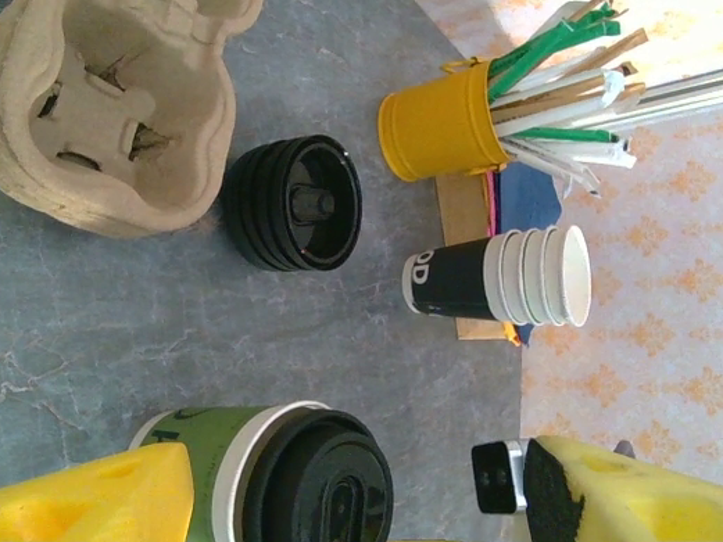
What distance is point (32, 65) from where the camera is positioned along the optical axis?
20.5 cm

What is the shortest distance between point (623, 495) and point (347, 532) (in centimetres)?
21.2

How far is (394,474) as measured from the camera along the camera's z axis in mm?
513

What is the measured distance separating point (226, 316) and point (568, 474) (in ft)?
1.05

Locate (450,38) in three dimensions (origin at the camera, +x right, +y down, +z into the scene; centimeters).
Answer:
(11.3, -29.7, 69.2)

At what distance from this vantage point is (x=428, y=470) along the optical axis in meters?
0.56

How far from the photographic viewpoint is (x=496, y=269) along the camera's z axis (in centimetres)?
47.3

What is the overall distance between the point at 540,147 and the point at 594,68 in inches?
3.17

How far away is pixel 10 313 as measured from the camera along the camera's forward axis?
26.4cm

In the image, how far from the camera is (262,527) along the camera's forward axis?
23.0cm

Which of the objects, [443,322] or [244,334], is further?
[443,322]

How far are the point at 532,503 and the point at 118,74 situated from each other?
0.27 metres

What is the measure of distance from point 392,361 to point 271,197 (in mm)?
246

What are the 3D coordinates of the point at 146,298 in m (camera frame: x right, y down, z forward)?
(-0.129, 0.017, 0.324)

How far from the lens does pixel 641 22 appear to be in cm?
67.3

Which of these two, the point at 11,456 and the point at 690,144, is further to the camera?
the point at 690,144

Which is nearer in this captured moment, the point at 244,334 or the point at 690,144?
the point at 244,334

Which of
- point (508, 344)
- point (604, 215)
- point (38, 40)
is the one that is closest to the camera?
point (38, 40)

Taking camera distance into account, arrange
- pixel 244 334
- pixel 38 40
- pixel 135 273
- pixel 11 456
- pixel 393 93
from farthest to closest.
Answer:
pixel 393 93
pixel 244 334
pixel 135 273
pixel 11 456
pixel 38 40

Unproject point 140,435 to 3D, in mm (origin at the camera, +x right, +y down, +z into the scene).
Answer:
(-126, 94, 309)

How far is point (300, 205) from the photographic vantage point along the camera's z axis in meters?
0.36

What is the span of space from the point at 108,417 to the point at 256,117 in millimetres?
233

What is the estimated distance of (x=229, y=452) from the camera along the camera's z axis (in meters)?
0.24
